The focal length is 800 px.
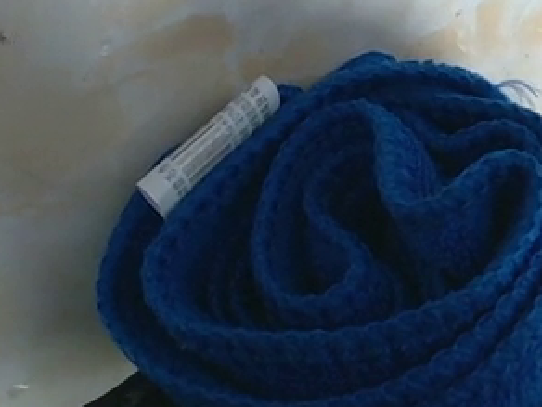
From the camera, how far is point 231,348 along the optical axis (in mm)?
106

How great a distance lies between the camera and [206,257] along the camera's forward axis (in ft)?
0.40

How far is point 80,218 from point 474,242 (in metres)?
0.06

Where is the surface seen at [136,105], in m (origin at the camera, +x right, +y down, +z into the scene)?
(-0.019, -0.014, 0.120)

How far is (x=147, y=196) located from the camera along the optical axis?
0.407 ft

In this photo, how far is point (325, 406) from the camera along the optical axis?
0.10 metres

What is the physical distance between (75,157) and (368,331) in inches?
1.94

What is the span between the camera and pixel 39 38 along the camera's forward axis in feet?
0.35

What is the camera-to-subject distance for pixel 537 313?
102mm

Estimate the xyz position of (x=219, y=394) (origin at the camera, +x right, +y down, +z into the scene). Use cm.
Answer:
(-0.6, 2.5, 10.6)

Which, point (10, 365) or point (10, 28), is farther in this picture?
point (10, 365)

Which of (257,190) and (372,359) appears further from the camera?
(257,190)

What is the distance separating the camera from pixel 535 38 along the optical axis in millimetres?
164

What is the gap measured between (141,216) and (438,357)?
0.167ft

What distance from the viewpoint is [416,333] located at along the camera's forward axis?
0.10m

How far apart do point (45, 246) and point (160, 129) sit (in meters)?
0.02

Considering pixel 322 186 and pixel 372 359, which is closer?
pixel 372 359

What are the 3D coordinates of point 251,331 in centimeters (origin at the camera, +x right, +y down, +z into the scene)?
(-0.2, 1.7, 10.7)

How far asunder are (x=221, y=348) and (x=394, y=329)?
23mm

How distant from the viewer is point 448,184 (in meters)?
0.11

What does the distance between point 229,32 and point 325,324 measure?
4.6 cm
